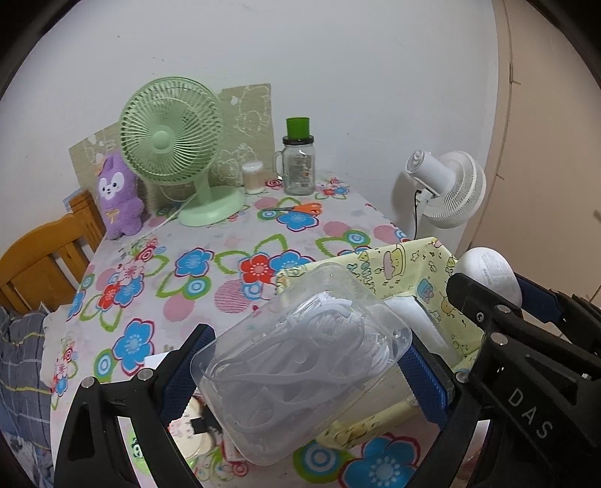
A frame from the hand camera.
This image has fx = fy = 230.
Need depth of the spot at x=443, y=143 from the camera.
Its depth is about 73.1 centimetres.

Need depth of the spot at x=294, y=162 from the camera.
Its depth is about 49.1 centimetres.

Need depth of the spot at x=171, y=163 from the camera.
Its depth is about 33.5 centimetres.

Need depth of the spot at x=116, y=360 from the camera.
Its depth is about 22.8 centimetres.

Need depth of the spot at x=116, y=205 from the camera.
Its depth is about 41.2 centimetres.

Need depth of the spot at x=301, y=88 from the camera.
Its depth is about 49.0 centimetres.

